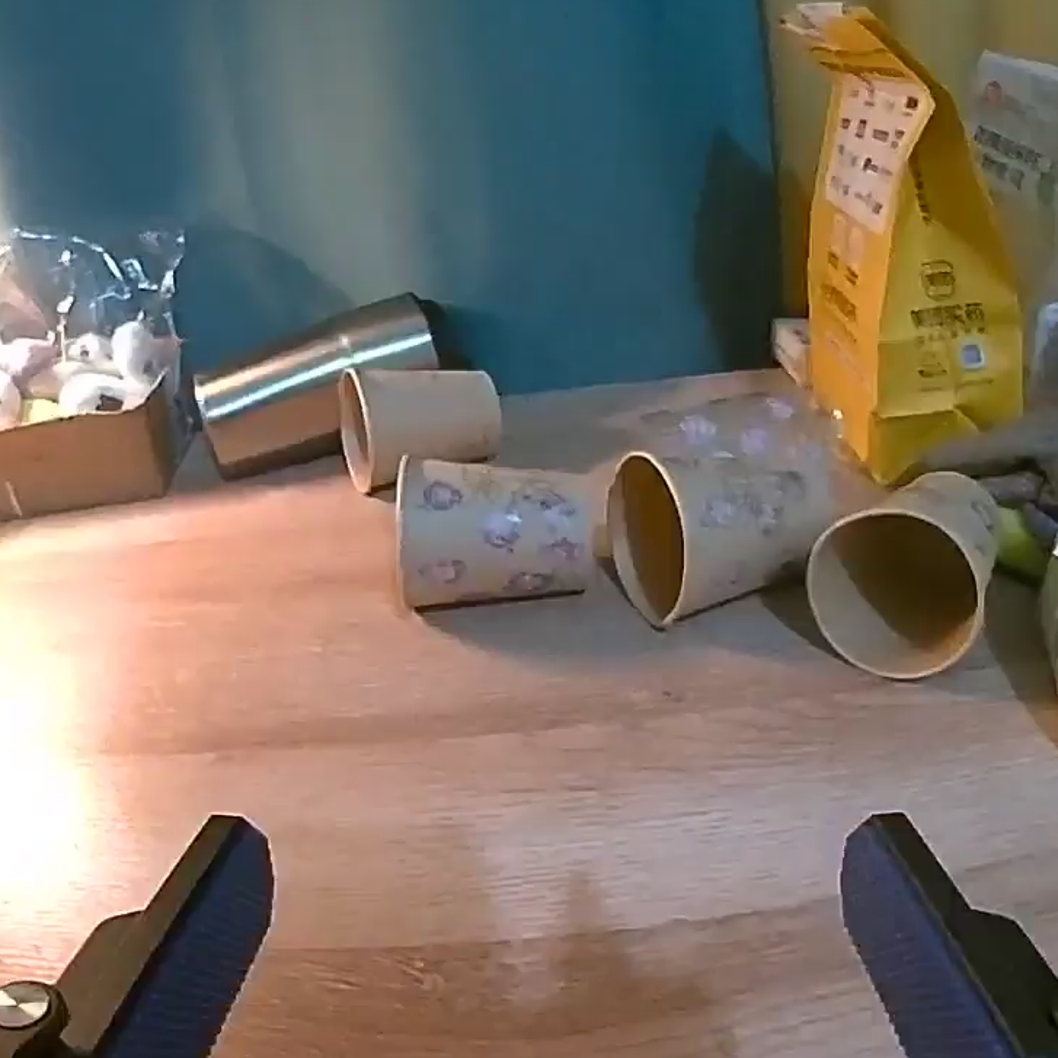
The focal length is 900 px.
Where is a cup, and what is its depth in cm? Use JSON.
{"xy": [395, 414], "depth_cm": 49.1}
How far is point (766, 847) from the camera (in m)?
0.284
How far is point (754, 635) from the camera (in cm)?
38.3
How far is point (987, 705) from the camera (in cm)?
32.7
